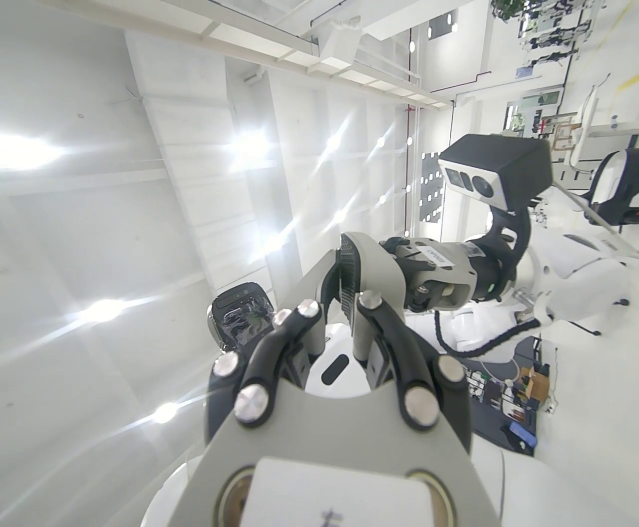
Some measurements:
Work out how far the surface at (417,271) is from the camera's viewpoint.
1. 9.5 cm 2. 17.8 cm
2
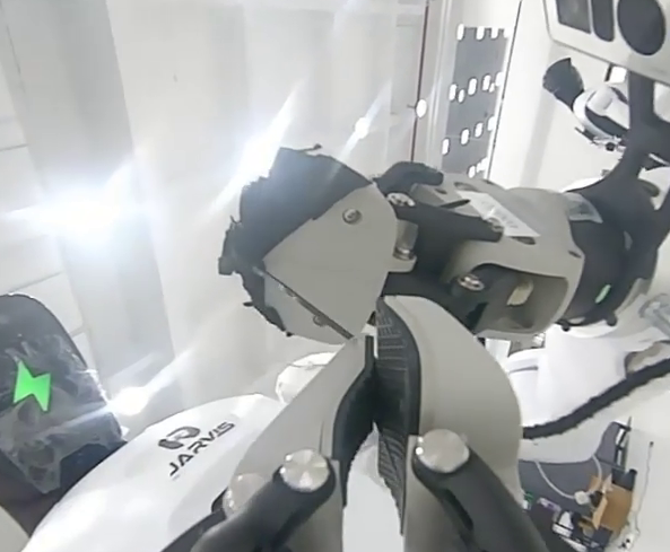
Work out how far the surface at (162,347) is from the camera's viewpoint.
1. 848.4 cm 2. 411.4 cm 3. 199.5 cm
2
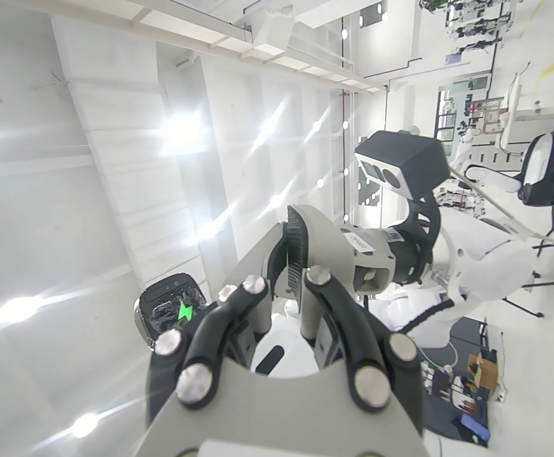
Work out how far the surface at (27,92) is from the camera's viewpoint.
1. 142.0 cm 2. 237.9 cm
2
